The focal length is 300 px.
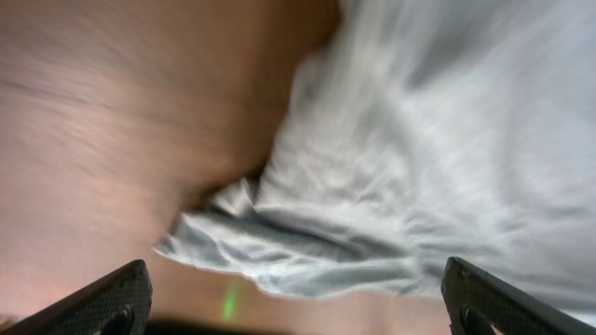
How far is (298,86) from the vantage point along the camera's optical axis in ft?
0.45

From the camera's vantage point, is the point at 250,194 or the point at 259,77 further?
the point at 250,194

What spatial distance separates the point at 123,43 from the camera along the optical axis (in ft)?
0.42

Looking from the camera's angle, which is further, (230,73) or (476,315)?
(230,73)

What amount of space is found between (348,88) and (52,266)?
319 millimetres

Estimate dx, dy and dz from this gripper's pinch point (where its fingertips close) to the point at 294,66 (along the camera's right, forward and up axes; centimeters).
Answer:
(-0.1, 3.6, 7.8)

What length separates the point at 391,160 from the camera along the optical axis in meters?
0.17

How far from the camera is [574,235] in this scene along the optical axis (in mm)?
208

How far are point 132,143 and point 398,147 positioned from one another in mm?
145

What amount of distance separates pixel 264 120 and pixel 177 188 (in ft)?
0.27

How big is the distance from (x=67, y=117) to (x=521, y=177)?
24.9 centimetres

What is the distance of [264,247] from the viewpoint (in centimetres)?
21.5

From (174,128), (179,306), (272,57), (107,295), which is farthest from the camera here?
(179,306)

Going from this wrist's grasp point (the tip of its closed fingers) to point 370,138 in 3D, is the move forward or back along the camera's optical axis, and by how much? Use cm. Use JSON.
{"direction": "forward", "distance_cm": 6.0}

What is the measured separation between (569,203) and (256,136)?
0.20 meters

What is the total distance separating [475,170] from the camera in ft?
0.55

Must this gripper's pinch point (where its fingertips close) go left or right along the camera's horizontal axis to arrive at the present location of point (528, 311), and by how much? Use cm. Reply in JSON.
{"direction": "right", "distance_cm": 4.8}

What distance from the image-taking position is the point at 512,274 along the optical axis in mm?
252

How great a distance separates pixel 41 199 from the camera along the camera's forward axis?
0.21m

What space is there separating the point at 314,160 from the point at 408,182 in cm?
5.8

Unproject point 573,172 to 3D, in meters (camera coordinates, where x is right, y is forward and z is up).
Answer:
(0.152, 0.166, -0.002)

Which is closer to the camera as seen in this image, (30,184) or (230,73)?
(230,73)

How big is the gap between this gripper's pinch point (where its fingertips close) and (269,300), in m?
0.24

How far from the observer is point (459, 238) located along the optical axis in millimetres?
216

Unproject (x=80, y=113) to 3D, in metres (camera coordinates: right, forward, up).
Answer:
(-0.112, 0.154, 0.028)

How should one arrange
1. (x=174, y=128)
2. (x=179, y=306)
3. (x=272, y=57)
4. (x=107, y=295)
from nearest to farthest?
(x=107, y=295) < (x=272, y=57) < (x=174, y=128) < (x=179, y=306)

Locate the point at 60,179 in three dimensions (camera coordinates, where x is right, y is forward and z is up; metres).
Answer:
(-0.152, 0.191, -0.007)
